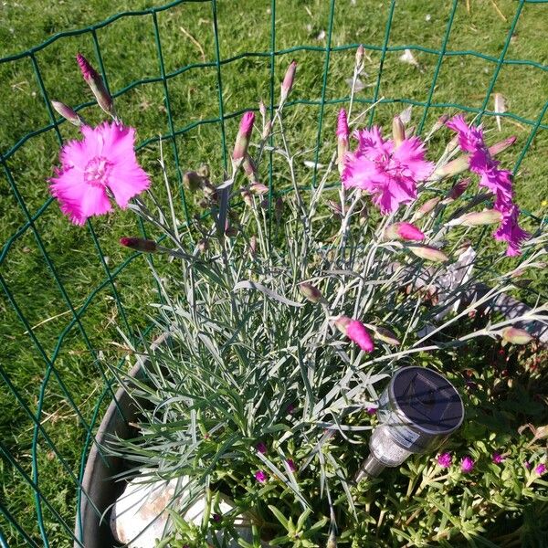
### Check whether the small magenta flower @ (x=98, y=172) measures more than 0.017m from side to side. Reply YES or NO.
YES

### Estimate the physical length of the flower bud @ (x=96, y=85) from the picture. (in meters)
0.029m

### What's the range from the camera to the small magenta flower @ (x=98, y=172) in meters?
0.328m

